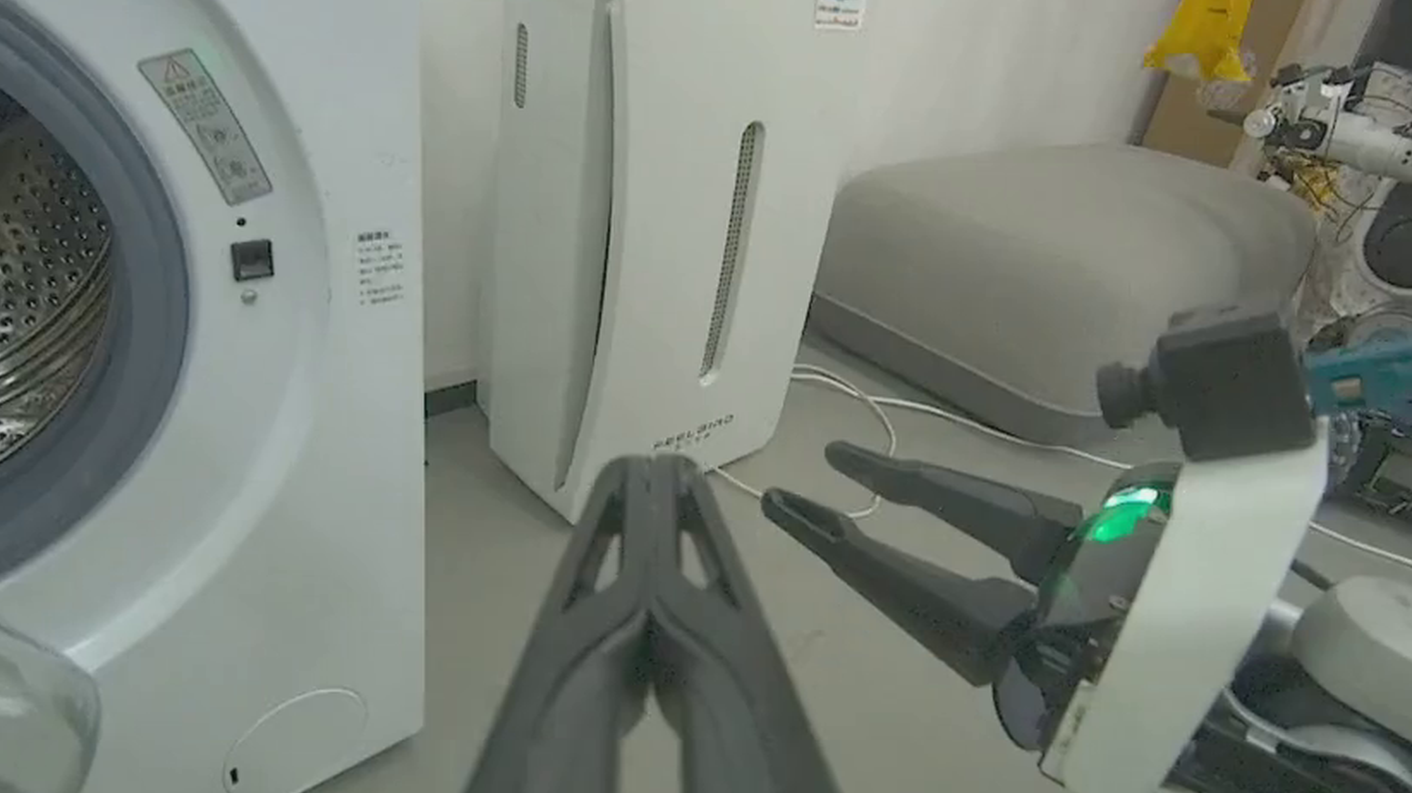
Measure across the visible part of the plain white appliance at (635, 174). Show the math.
Physical size ≈ 39.2 cm
Edge pixels: (497, 166), (835, 187)
Apparent size = sqrt((835 - 497)^2 + (187 - 166)^2) = 339 px
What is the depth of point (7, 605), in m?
0.468
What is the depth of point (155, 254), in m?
0.436
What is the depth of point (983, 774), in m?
0.836
